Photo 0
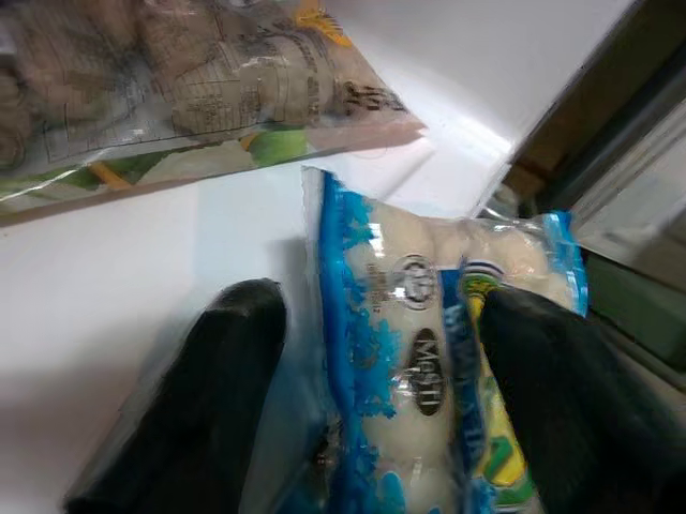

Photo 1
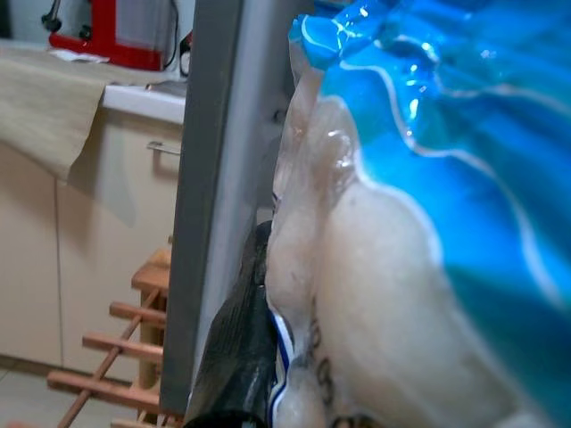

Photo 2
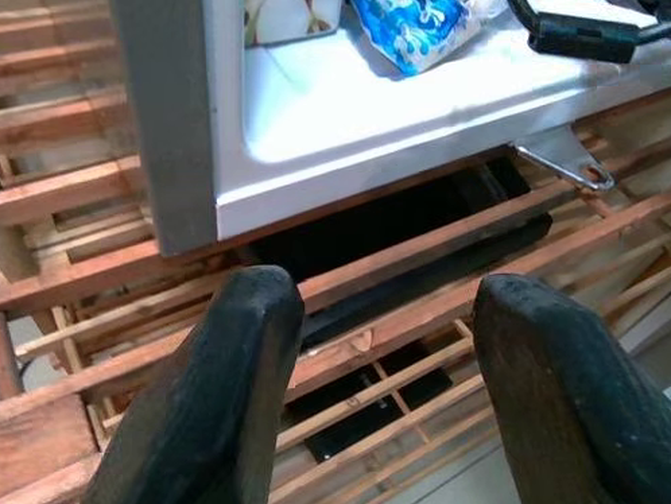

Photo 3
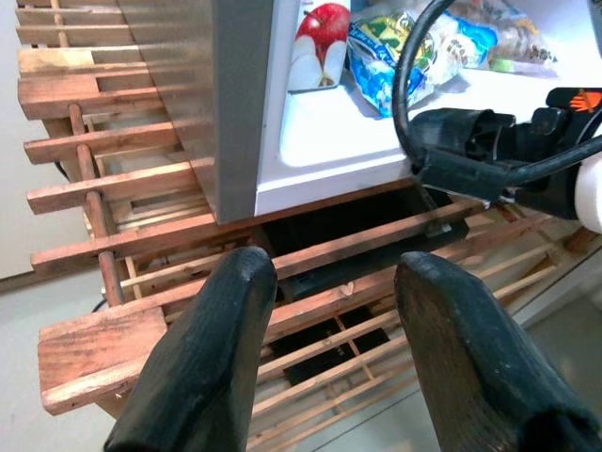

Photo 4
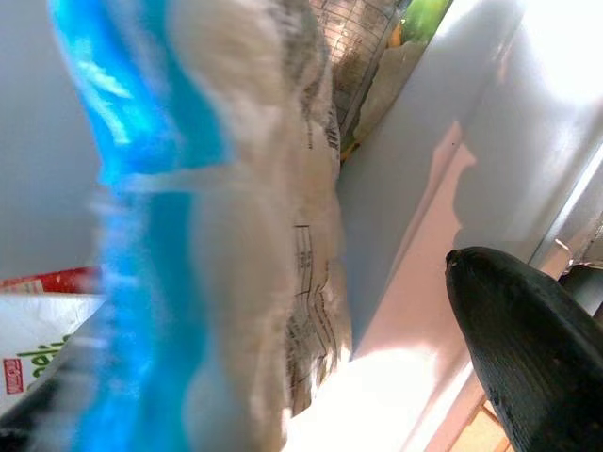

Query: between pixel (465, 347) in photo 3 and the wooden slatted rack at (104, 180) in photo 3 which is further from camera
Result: the wooden slatted rack at (104, 180) in photo 3
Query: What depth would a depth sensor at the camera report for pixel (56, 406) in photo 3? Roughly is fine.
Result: 156 mm
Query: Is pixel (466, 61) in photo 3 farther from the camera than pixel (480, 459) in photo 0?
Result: yes
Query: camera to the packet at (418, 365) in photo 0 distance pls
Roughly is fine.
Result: 102 mm
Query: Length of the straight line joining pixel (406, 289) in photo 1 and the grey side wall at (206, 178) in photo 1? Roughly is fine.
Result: 176 mm
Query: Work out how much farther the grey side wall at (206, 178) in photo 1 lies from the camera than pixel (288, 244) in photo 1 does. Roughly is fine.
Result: 146 mm
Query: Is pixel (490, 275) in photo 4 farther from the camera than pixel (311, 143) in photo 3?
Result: no
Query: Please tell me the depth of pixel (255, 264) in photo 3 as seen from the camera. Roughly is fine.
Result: 86 mm
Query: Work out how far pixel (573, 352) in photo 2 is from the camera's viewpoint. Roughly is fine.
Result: 68 mm
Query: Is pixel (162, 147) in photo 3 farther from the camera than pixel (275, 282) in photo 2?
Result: yes
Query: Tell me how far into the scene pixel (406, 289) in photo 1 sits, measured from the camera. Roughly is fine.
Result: 54 mm
